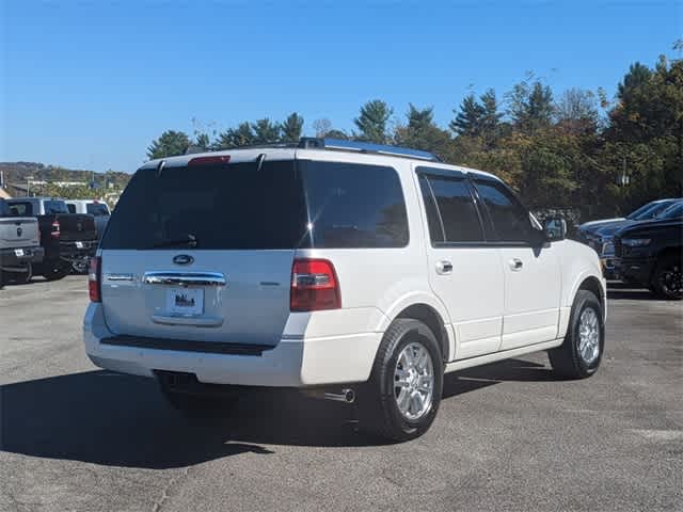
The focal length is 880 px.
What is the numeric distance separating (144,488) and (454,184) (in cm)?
331

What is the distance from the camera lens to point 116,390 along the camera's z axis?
25.6ft

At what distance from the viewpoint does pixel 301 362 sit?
5.19 m

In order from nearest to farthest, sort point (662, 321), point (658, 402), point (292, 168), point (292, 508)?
point (292, 508)
point (292, 168)
point (658, 402)
point (662, 321)

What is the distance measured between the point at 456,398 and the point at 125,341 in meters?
2.93

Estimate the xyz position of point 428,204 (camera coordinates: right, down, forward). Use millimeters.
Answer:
(631, -376, 6402)

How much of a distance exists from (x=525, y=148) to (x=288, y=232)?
44.8 meters

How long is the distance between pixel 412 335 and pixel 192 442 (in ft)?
5.46

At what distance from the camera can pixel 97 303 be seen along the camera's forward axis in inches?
244

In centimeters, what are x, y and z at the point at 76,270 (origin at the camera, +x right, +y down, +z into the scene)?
(-717, 39, 2384)

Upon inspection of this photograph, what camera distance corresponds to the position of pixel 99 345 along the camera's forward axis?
6.02 meters

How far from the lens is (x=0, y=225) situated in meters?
19.0

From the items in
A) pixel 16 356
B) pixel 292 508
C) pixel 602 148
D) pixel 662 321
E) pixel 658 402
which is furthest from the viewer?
pixel 602 148

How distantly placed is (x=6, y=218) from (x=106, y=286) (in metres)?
14.4

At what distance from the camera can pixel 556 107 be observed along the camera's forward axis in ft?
248

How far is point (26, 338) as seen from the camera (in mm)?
11188

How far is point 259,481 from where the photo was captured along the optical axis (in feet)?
16.7

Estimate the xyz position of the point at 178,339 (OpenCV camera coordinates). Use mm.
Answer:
(-1053, 542, 5707)

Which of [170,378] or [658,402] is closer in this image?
[170,378]

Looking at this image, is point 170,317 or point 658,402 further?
point 658,402

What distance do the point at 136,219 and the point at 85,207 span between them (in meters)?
24.8

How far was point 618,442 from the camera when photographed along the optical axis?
5.96m
